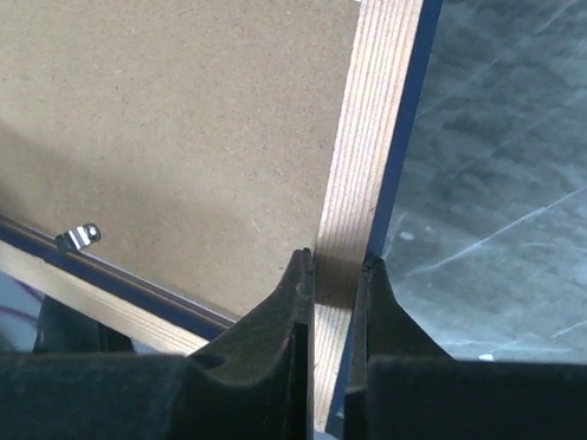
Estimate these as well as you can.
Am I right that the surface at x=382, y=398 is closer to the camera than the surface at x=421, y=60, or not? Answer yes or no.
Yes.
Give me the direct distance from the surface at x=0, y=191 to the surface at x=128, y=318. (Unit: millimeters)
85 millimetres.
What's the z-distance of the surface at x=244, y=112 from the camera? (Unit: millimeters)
162 millimetres.
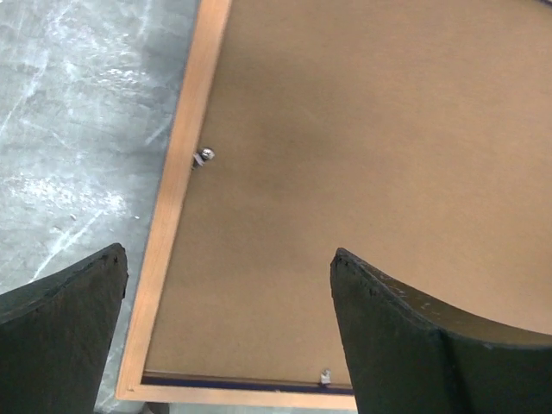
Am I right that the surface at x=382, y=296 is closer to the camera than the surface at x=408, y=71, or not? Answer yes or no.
Yes.
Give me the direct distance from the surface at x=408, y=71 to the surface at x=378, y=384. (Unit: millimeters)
207 millimetres.
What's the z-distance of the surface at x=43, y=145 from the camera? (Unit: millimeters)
200 millimetres.
